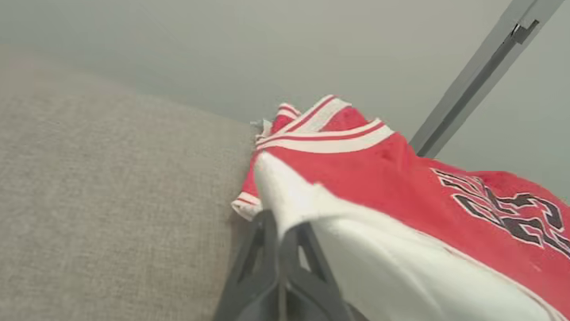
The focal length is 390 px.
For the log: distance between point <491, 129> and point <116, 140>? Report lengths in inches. 24.2 inches.
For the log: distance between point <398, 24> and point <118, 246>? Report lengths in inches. 19.2 inches.
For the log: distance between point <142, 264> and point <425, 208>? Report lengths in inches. 5.8 inches.
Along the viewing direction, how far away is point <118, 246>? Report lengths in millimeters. 163 millimeters.
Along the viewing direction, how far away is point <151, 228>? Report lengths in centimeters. 17.7 centimeters.
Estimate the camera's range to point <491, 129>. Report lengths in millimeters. 649 millimeters.
